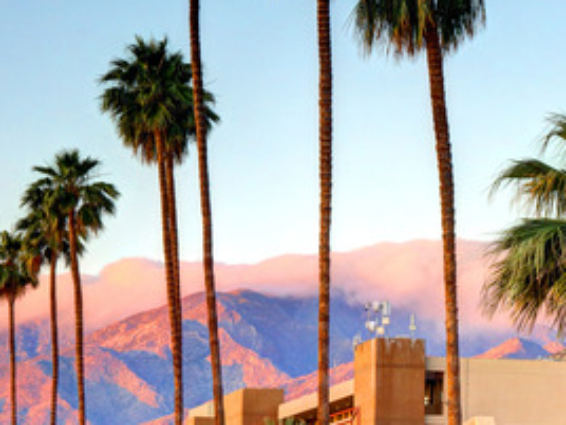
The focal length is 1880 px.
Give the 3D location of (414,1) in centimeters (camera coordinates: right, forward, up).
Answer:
(299, 4259, 478)

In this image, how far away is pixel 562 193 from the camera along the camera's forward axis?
120 feet

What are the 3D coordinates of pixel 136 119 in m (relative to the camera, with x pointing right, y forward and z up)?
(-5.25, 68.03, 3.33)

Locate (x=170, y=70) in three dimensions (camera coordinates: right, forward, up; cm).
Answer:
(-405, 6812, 509)

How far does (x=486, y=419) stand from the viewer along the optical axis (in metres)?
67.9

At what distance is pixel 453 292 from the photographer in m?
43.2

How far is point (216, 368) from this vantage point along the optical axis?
2327 inches

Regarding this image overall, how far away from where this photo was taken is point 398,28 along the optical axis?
1695 inches

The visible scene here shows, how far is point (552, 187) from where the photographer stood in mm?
36605

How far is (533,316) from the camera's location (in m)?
36.9

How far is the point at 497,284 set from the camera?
36.9m

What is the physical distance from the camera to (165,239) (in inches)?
2566
